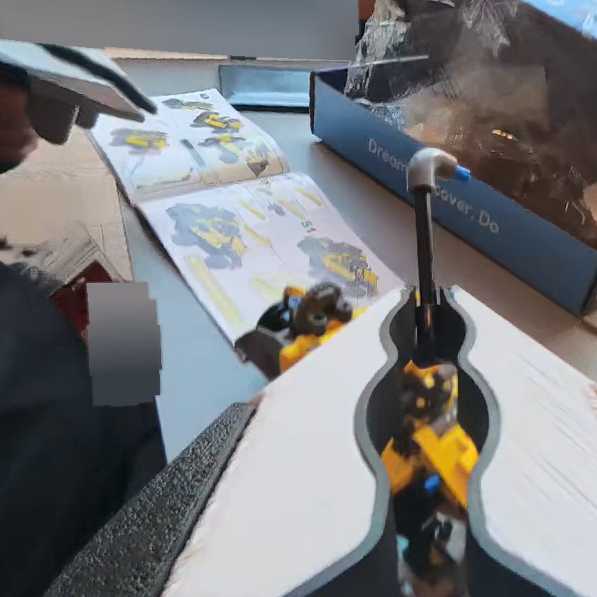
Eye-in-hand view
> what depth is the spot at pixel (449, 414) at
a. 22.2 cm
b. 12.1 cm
a
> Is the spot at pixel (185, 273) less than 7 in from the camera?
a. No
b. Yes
a
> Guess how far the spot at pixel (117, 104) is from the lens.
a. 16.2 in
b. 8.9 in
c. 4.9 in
a
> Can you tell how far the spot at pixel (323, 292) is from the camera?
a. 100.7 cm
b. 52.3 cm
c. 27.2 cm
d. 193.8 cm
c
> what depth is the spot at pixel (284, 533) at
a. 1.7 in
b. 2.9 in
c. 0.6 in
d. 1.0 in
b
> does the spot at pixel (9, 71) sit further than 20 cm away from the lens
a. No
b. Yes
b
